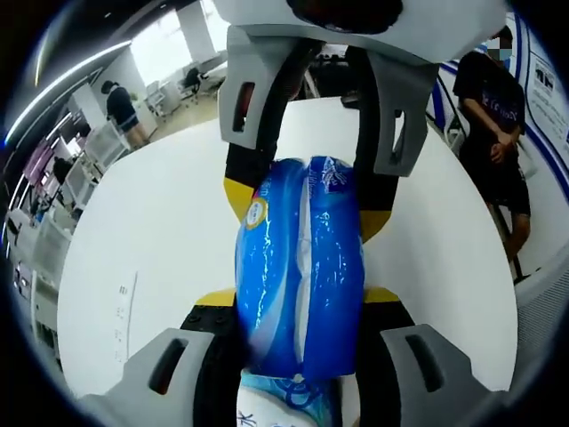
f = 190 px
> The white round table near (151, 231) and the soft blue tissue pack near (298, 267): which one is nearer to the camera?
The soft blue tissue pack
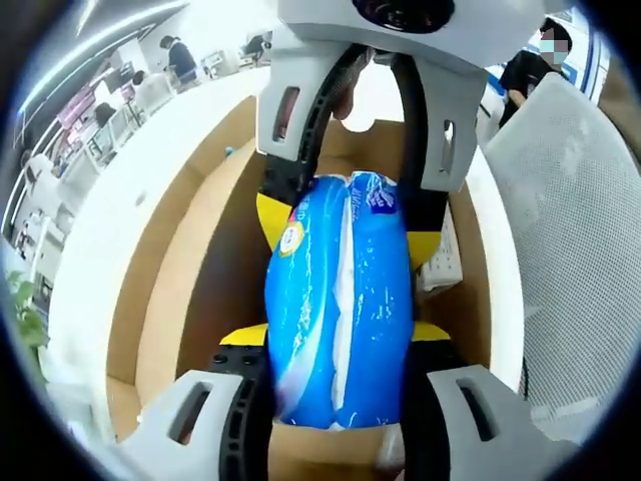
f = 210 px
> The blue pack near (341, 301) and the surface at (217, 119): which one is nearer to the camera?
The blue pack near (341, 301)
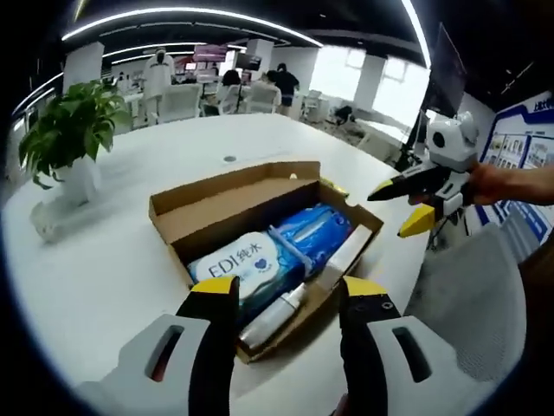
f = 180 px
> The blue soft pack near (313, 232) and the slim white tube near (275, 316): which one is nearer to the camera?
The slim white tube
